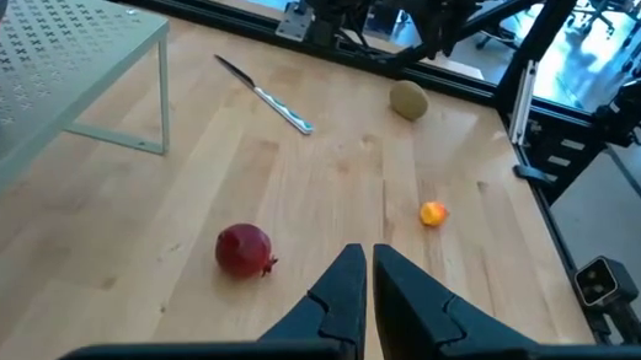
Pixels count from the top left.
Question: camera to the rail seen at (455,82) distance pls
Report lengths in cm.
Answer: 76.9

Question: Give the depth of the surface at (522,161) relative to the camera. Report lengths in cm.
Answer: 64.1

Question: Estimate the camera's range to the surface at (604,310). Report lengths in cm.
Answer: 41.5

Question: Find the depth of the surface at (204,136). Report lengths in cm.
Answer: 49.7

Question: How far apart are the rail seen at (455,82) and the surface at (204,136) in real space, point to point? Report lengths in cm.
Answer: 50.7

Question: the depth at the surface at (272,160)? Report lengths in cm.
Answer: 49.6

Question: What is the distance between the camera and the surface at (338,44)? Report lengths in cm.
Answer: 75.2

